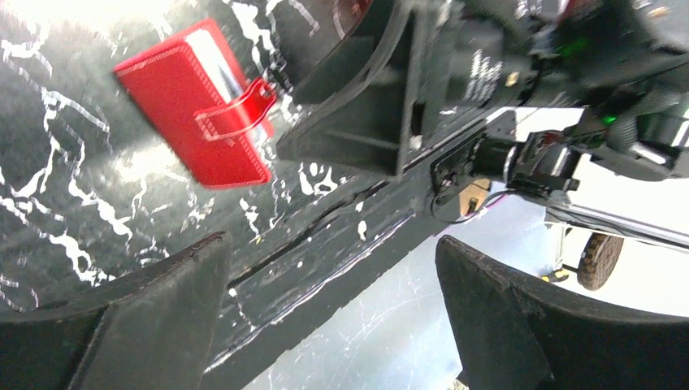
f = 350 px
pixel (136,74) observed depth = 23 cm
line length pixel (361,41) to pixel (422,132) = 9 cm
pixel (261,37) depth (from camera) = 29 cm
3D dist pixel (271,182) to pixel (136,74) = 14 cm
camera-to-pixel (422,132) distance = 22 cm
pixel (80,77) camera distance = 23 cm
